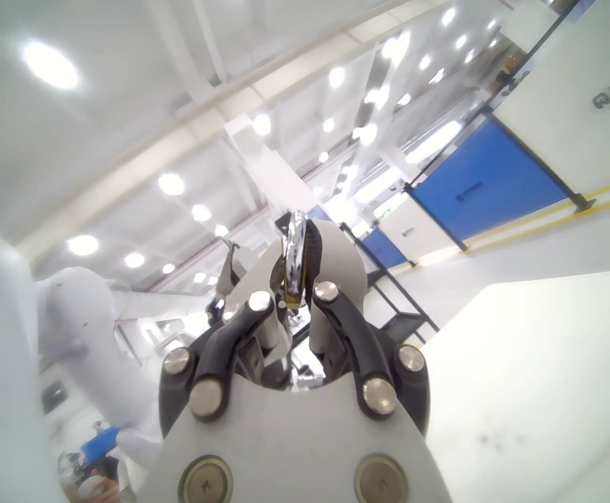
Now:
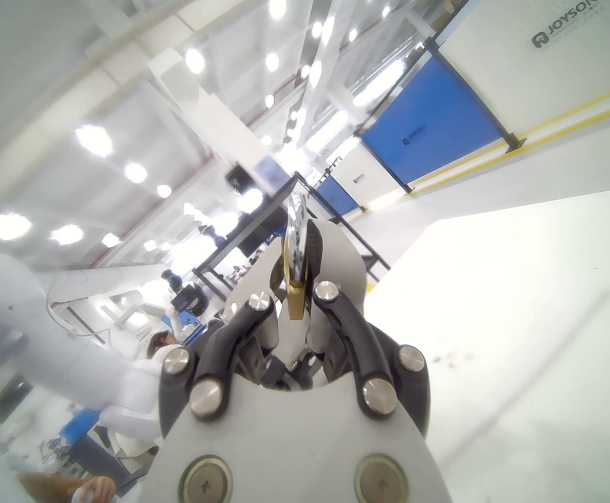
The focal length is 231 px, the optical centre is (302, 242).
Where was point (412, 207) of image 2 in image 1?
[467, 265]
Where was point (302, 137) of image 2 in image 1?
[352, 190]
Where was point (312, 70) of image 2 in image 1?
[364, 132]
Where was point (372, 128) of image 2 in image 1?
[424, 183]
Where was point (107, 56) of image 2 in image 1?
[194, 117]
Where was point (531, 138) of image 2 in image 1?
[600, 199]
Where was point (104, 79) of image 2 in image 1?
[186, 135]
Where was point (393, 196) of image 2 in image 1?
[446, 252]
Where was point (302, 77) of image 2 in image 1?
[354, 137]
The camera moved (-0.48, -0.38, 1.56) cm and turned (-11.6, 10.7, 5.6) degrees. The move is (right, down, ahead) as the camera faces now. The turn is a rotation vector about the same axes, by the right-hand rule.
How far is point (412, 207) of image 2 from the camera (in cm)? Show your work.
In image 1: (467, 265)
Lens distortion: small
Without the rotation = (467, 265) rotated by (11.6, -10.7, -5.6) degrees = (409, 205)
Shift in x = 409 - 412 = -3 px, too small to triangulate
Depth ≈ 280.8 cm
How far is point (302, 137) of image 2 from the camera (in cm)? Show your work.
In image 1: (352, 190)
Lens distortion: small
Without the rotation = (352, 190) rotated by (11.6, -10.7, -5.6) degrees = (302, 137)
Shift in x = 302 - 302 = 0 px, too small to triangulate
Depth ≈ 529.5 cm
